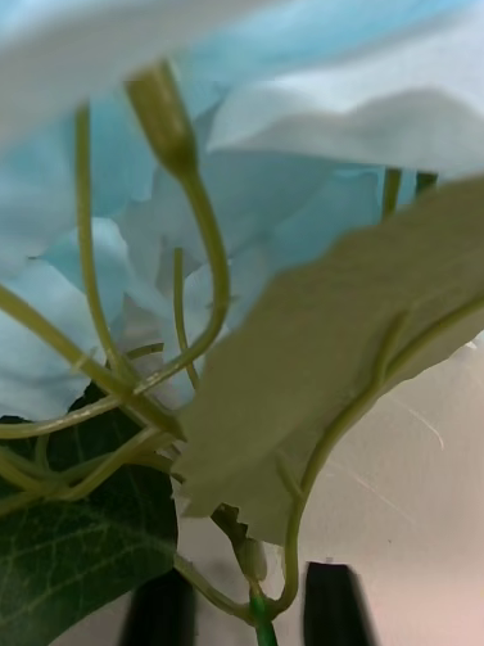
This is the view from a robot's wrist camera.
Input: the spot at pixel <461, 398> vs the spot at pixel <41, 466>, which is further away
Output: The spot at pixel <461, 398>.
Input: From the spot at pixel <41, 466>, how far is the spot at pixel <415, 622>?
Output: 10.0 cm.
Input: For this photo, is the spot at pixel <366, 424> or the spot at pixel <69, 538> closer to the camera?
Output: The spot at pixel <69, 538>.
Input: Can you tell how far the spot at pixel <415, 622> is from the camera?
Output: 12.1 cm.
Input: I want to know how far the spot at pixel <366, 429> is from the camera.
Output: 12.6 cm.
